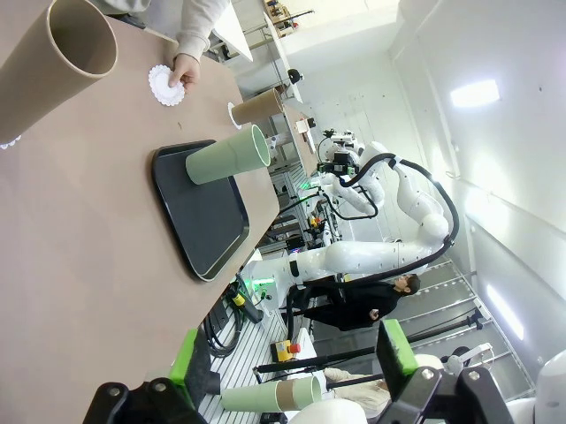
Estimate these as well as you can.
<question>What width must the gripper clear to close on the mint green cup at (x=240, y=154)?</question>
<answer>7.1 cm.</answer>
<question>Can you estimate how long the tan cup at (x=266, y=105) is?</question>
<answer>16.6 cm.</answer>
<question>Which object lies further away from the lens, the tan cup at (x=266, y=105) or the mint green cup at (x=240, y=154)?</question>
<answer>The tan cup.</answer>
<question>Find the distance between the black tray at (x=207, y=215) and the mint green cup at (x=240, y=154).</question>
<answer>16.3 cm.</answer>
